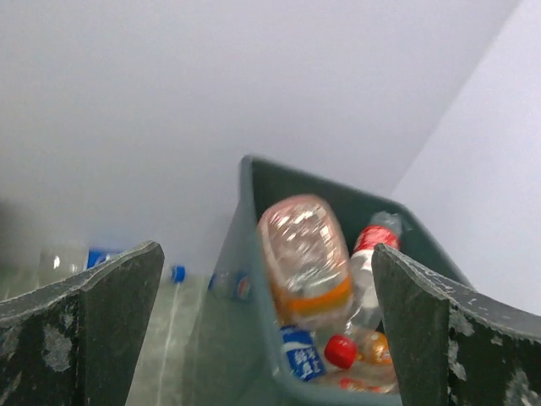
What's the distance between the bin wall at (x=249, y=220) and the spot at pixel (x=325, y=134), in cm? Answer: Around 34.2 centimeters, point to point.
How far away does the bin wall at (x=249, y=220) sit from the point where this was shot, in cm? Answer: It's 34.8 centimeters away.
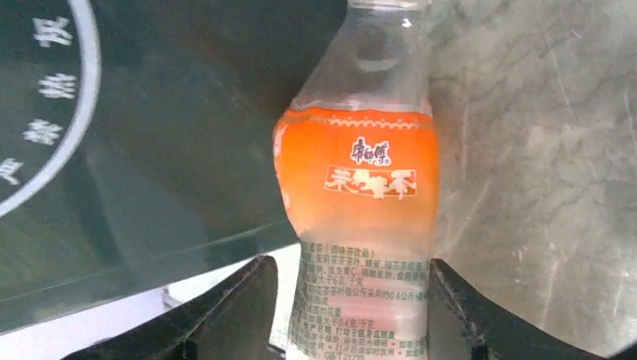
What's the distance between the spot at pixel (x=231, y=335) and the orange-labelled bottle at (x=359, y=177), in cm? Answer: Around 5.3 centimeters, point to point.
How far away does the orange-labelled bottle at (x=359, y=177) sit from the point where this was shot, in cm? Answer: It's 13.2 centimeters away.
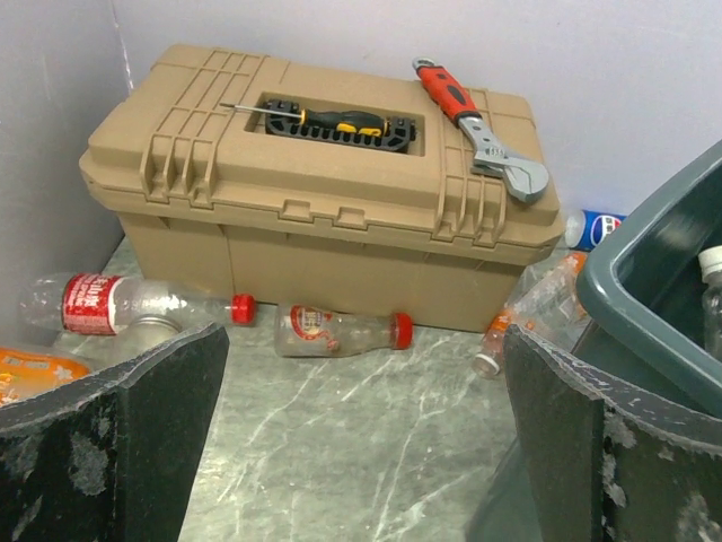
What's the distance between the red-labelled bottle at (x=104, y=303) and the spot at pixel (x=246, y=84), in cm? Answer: Around 26.6 centimeters, point to point.
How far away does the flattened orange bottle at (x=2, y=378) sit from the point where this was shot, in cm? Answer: It's 42.2 centimeters away.
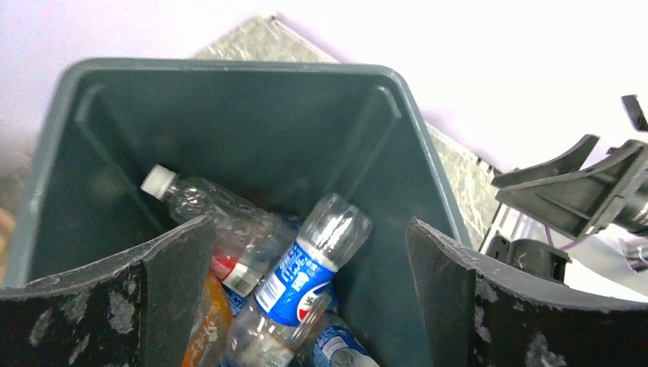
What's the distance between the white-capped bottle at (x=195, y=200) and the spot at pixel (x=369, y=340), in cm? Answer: Around 24.3 centimeters, point to point.
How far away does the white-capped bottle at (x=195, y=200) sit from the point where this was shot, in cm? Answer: It's 34.1 centimeters away.
